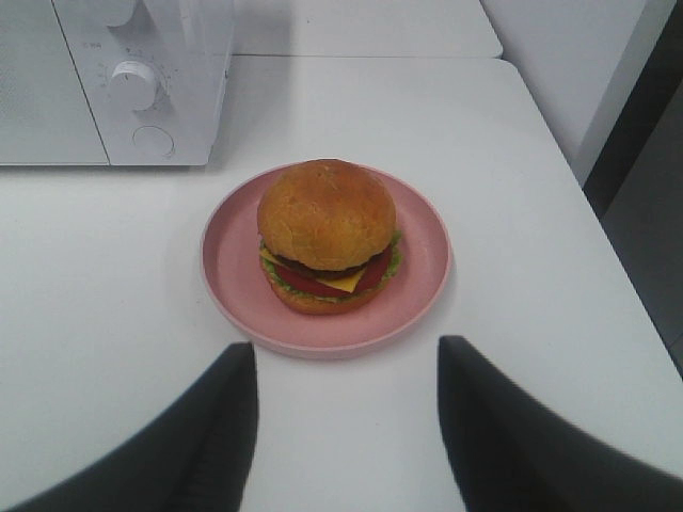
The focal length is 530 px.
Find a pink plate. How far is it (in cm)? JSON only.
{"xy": [238, 285], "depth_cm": 42.9}
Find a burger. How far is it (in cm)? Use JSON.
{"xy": [326, 218], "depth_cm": 36.5}
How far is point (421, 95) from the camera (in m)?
0.65
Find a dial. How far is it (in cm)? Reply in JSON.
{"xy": [133, 84], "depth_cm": 43.2}
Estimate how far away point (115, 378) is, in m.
0.38
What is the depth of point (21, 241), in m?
0.46
